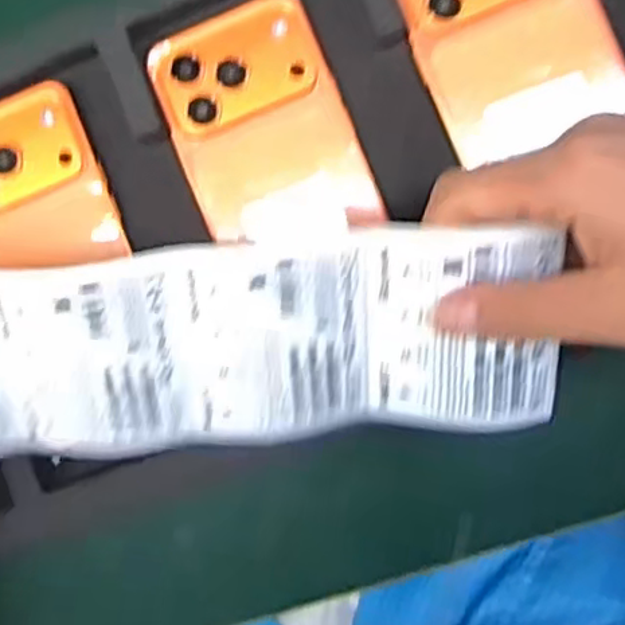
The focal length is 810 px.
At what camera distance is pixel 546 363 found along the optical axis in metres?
0.32

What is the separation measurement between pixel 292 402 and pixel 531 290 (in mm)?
100

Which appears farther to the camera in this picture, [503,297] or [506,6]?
[506,6]

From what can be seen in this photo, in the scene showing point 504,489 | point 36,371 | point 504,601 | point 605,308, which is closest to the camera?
point 605,308

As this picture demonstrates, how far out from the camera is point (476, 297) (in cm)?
29.1

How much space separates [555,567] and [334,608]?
0.13 meters

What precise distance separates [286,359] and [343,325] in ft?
0.08

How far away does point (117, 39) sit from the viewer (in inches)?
13.60

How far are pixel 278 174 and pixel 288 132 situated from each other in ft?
0.06

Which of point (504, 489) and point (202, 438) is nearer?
point (202, 438)

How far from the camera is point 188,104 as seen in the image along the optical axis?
0.36 metres

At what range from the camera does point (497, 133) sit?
0.36 meters

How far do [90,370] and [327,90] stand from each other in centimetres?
16.1

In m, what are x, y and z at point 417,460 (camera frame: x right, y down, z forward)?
(0.048, 0.068, 0.394)

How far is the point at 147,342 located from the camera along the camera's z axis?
0.30 metres

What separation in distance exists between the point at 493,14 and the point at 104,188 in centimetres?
19.1

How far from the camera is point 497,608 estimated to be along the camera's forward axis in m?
0.47

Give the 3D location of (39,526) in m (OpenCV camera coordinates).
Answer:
(-0.133, 0.104, 0.393)

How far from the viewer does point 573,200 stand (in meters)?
0.27

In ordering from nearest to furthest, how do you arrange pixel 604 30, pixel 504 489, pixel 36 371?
pixel 36 371 < pixel 604 30 < pixel 504 489

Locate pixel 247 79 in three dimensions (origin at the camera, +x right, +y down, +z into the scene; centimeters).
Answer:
(-2.9, -10.4, 35.6)

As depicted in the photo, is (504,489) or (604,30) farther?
(504,489)

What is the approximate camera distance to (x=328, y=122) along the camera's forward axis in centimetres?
35.9
